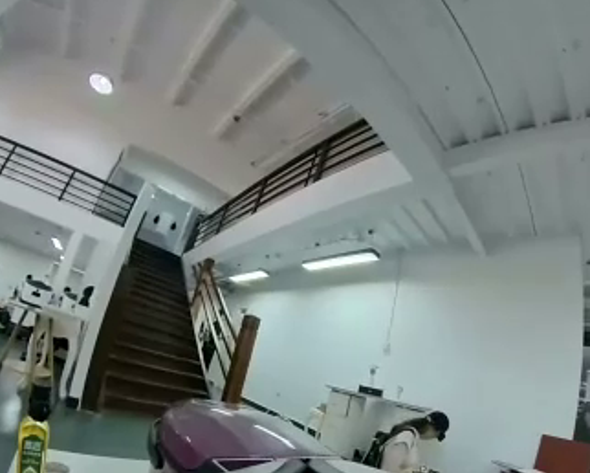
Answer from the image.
Query: Is the separation between the point at [147, 343] and the camera under 1.4 meters?
A: Yes
B: No
Result: B: No
Query: Distance, the point at [156, 319] to the point at [147, 343]?
A: 0.6 meters
B: 0.3 meters
Result: A: 0.6 meters
Query: camera to the point at [371, 257] distance pls
A: 2.1 meters
B: 6.1 meters
C: 4.3 meters
D: 3.0 meters
Result: D: 3.0 meters
